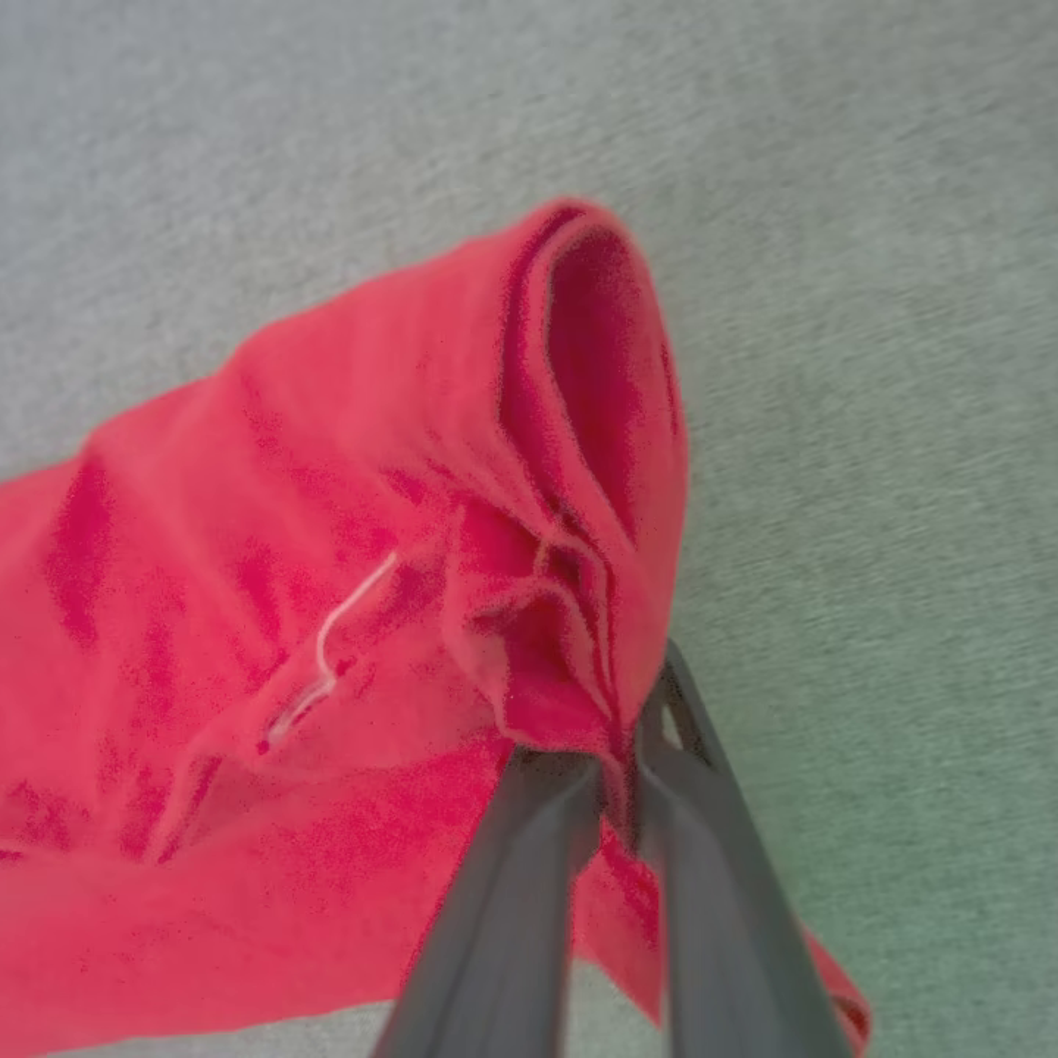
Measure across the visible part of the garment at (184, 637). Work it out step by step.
Physical size ≈ 13.6 cm
Opposite edges: (88, 438), (360, 1001)
Size in the image = √((360 − 88)² + (1001 − 438)²) = 625 px
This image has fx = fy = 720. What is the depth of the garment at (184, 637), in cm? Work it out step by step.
Depth = focal length × physical size / size in the image = 720 × 13.6 / 625 = 15.7 cm
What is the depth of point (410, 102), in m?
0.15
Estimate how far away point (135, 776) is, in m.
0.15
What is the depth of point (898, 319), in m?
0.13
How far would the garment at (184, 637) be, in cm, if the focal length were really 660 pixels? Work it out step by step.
Depth = focal length × physical size / size in the image = 660 × 13.6 / 625 = 14.4 cm
